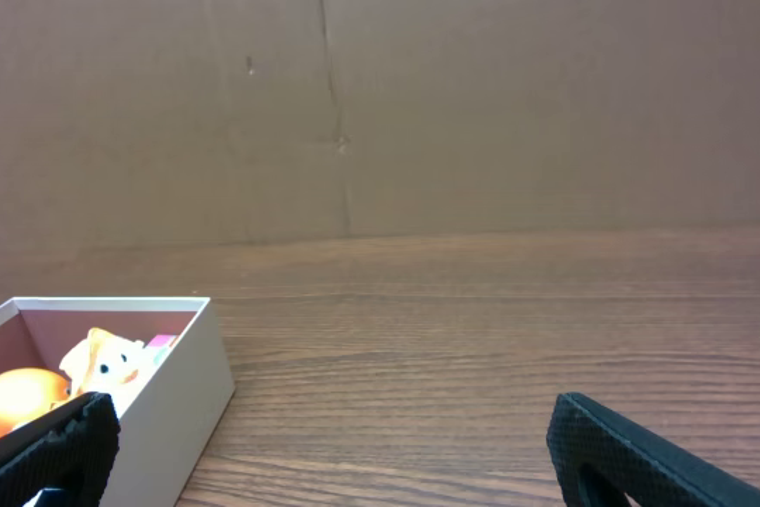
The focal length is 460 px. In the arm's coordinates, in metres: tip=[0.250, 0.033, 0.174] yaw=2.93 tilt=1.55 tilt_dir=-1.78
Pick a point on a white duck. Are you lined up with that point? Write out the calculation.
White duck: at (106, 362)
Spot straight below the gripper: below the image
Error right in the image ≈ -0.161 m
Error up in the image ≈ 0.168 m
Image right, in the arm's axes = (cos(yaw), sin(yaw)) = (cos(2.93), sin(2.93)) = (-0.978, 0.210)
Image up, in the arm's axes = (-sin(yaw), cos(yaw)) = (-0.210, -0.978)
Move = error right × image right + error up × image up = -0.161 × (-0.978, 0.210) + 0.168 × (-0.210, -0.978) = (0.122, -0.198) m
New position = tip + move = (0.250, 0.033) + (0.122, -0.198) = (0.372, -0.165) m
Distance to move = √(0.122² + (-0.198)²) = 0.233 m
Lined up (within 0.02 m)? 0.233 ≥ 0.02, so no
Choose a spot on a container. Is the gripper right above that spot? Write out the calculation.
Container: at (207, 380)
Spot straight below the gripper: below the image
Error right in the image ≈ -0.109 m
Error up in the image ≈ 0.191 m
Image right, in the arm's axes = (cos(yaw), sin(yaw)) = (cos(2.93), sin(2.93)) = (-0.978, 0.210)
Image up, in the arm's axes = (-sin(yaw), cos(yaw)) = (-0.210, -0.978)
Move = error right × image right + error up × image up = -0.109 × (-0.978, 0.210) + 0.191 × (-0.210, -0.978) = (0.066, -0.210) m
New position = tip + move = (0.250, 0.033) + (0.066, -0.210) = (0.316, -0.177) m
Distance to move = √(0.066² + (-0.210)²) = 0.220 m
Lined up (within 0.02 m)? 0.220 ≥ 0.02, so no
